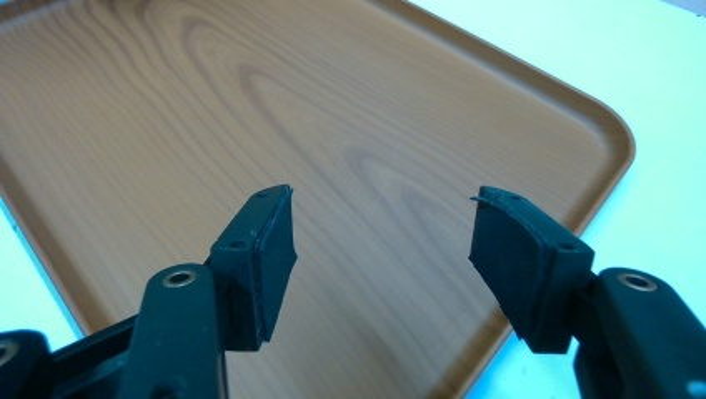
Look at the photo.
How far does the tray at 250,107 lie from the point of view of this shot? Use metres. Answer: about 0.22 m
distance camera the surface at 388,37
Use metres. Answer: about 0.25 m
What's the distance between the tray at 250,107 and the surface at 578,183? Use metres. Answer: about 0.19 m
